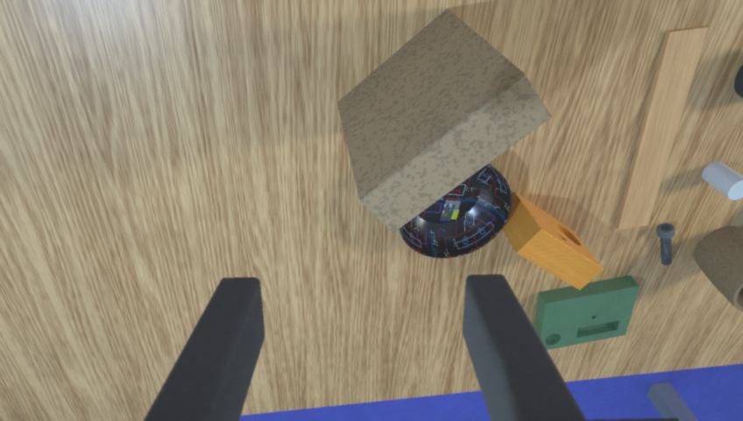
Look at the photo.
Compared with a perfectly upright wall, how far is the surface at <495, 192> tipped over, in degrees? 36 degrees
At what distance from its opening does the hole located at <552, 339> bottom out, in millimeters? 6 millimeters
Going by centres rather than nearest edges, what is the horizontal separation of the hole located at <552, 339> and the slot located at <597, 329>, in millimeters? 51 millimeters
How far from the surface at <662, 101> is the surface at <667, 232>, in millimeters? 142 millimeters
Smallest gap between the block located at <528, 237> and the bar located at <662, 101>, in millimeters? 45 millimeters
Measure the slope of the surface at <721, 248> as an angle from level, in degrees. 84 degrees
